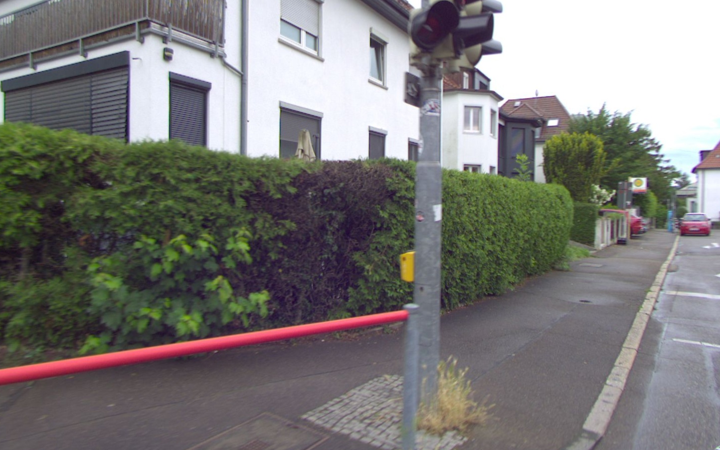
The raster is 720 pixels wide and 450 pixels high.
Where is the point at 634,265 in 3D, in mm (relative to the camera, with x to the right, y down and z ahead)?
(7279, 1033, 13752)

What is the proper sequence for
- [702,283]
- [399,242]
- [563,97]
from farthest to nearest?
[563,97] > [702,283] > [399,242]

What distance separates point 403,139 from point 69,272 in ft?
44.4

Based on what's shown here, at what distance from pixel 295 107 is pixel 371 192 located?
6.61 m

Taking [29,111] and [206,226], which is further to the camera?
[29,111]

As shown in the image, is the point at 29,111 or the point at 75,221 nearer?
the point at 75,221

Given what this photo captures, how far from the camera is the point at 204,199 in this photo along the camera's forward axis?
14.4 ft

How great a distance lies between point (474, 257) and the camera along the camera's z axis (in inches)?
284

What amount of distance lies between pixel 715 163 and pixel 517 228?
64523mm

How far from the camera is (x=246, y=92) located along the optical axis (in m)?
9.93

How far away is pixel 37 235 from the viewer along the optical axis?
14.2 feet

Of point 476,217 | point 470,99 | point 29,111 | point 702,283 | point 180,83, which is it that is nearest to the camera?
point 476,217

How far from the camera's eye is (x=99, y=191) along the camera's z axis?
4093 millimetres

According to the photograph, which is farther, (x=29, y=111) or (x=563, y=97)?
(x=563, y=97)

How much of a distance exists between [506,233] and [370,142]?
24.2ft

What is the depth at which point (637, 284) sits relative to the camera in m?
10.1

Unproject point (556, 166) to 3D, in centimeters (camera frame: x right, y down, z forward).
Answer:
(832, -241, 2157)

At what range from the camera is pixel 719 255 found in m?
18.7

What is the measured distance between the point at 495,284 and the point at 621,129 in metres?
35.4

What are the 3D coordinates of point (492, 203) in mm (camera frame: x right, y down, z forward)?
(2009, -316, 7730)

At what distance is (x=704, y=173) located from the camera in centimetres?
6085

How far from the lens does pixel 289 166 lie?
484cm

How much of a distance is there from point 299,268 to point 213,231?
1118 millimetres
